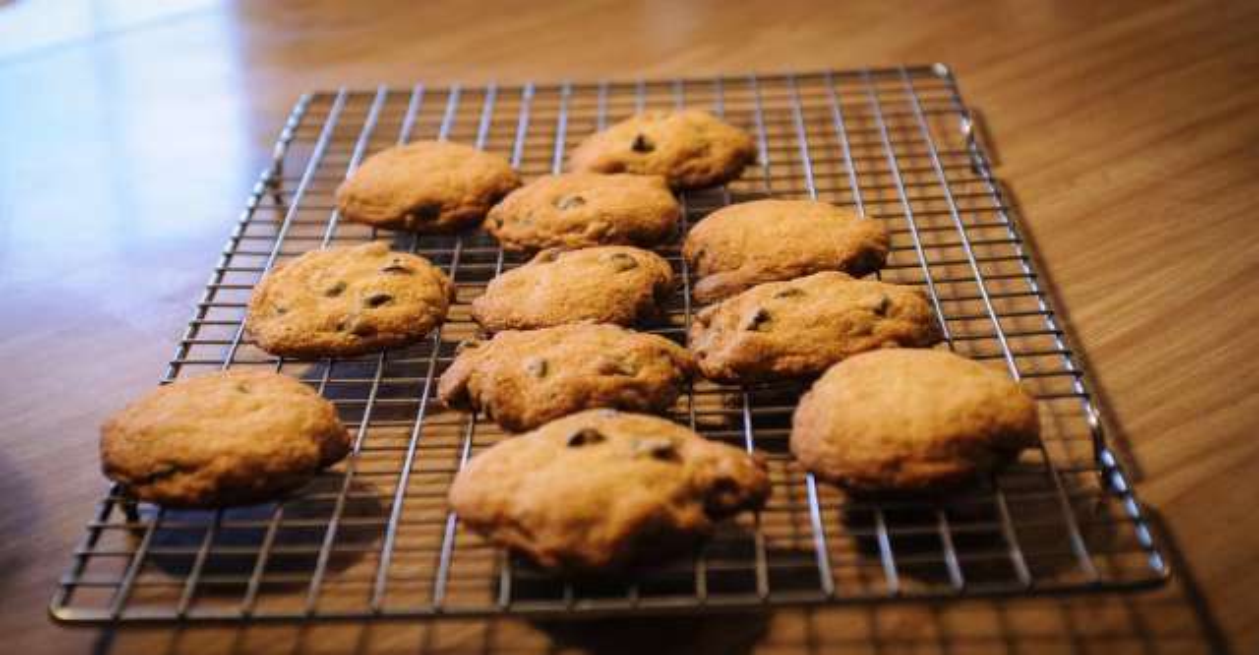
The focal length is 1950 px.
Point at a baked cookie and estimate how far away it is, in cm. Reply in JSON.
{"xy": [604, 488], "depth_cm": 47.7}
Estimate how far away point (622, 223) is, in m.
0.62
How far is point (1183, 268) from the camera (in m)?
0.62
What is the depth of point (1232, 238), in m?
0.64
